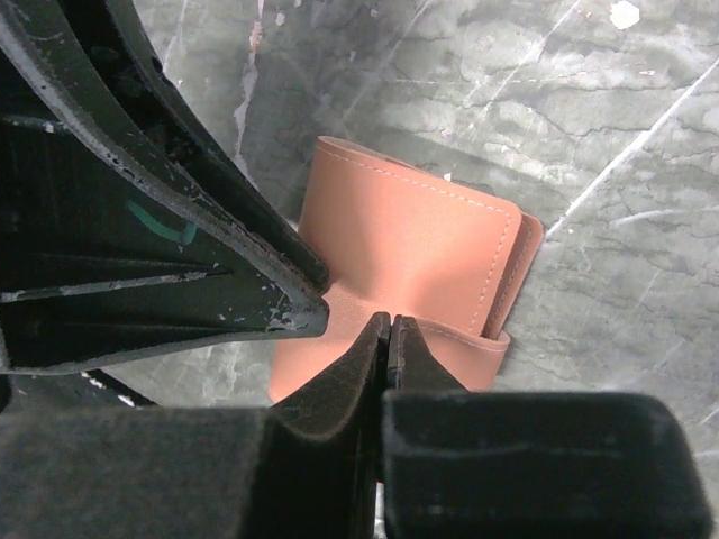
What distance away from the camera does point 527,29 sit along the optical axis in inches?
5.44

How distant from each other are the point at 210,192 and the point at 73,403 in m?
0.218

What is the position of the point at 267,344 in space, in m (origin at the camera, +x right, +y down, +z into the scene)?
(-0.039, 0.032, 0.218)

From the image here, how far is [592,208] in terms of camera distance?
143 millimetres

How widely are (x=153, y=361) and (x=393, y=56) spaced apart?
0.620 ft

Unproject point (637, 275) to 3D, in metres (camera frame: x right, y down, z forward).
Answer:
(0.086, 0.002, 0.142)

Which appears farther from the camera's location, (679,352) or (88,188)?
(679,352)

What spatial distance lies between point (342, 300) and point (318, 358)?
27mm

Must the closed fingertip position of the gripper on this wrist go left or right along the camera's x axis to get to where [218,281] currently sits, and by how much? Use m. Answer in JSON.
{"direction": "left", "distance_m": 0.049}

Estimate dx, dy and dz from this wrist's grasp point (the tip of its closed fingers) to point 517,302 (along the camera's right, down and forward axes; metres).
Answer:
(0.043, -0.007, 0.013)

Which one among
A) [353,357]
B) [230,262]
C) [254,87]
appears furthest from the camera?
[254,87]

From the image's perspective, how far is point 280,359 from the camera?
19.8cm

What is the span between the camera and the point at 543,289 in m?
0.157

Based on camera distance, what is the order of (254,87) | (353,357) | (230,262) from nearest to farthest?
1. (353,357)
2. (230,262)
3. (254,87)

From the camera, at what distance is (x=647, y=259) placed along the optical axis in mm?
140

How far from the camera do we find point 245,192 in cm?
14.8

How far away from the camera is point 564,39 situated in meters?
0.134

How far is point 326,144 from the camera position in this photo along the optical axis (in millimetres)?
162

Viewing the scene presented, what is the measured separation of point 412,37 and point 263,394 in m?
0.163

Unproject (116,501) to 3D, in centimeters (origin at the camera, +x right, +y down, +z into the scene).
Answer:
(-1.5, 1.4, 3.2)

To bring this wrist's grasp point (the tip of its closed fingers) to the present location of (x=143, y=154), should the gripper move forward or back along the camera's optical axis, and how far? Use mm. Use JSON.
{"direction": "back", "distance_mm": 39}

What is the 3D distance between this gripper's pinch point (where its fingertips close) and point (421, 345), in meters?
0.034

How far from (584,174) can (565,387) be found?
2.89 inches

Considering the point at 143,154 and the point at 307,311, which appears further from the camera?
the point at 307,311

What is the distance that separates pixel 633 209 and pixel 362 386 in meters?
0.102

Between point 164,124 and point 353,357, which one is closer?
point 353,357

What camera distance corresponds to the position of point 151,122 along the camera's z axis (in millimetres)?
136
